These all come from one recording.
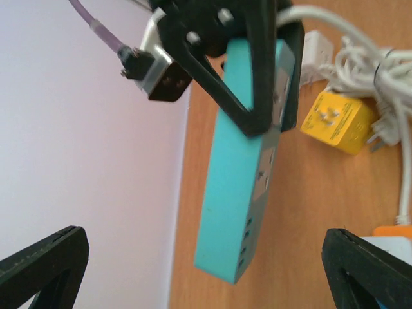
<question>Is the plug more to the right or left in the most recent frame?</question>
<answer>right</answer>
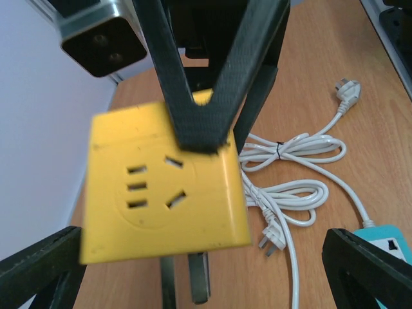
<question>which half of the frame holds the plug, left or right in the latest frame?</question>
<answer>right</answer>
